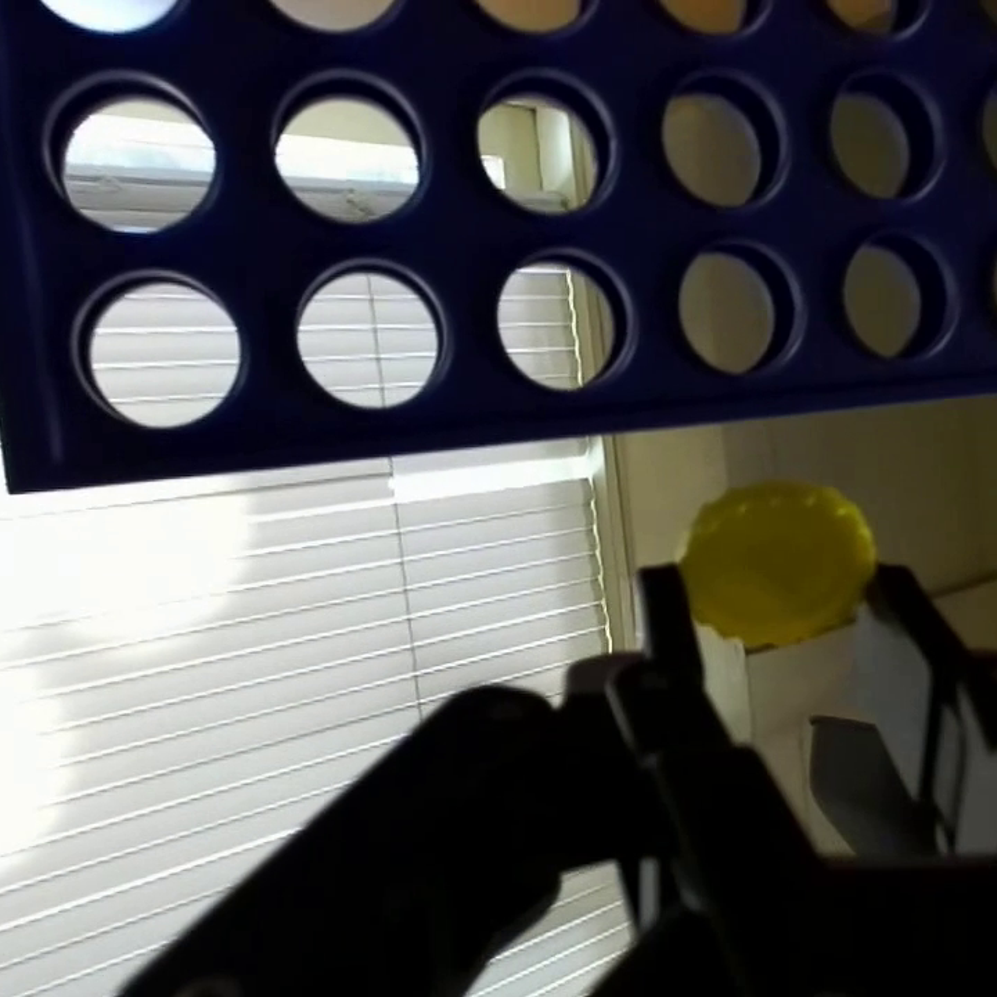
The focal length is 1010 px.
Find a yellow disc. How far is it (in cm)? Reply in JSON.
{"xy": [777, 555], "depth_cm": 16.3}
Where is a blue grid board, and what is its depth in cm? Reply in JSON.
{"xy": [223, 60], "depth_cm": 17.0}
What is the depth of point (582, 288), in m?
0.821
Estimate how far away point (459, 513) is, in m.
0.758
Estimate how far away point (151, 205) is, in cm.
61.3
